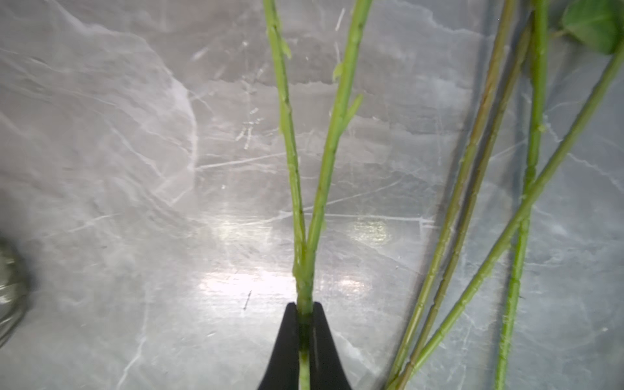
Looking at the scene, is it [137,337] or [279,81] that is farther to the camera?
[137,337]

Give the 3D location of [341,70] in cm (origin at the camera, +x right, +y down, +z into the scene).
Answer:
(2.2, -6.6, 13.1)

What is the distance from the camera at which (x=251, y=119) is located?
13.6cm

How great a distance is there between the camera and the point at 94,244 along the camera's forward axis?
150mm

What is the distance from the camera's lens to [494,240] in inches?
5.56

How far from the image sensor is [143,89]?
0.136 metres

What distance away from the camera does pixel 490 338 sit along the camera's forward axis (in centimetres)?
15.0

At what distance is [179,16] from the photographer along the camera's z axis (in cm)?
13.0

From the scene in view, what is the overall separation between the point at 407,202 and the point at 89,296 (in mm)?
229

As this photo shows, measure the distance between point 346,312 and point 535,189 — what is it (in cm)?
14.1

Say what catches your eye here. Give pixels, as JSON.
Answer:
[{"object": "forked green stem", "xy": [304, 270]}]

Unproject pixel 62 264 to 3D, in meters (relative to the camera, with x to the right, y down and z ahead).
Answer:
(-0.170, 0.050, 0.153)

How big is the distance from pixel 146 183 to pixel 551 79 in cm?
25.5

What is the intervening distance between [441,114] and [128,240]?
0.217 metres

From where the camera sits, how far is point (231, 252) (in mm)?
148

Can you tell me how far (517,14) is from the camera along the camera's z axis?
0.124 metres

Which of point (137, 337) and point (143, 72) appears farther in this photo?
point (137, 337)

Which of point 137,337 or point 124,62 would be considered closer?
point 124,62
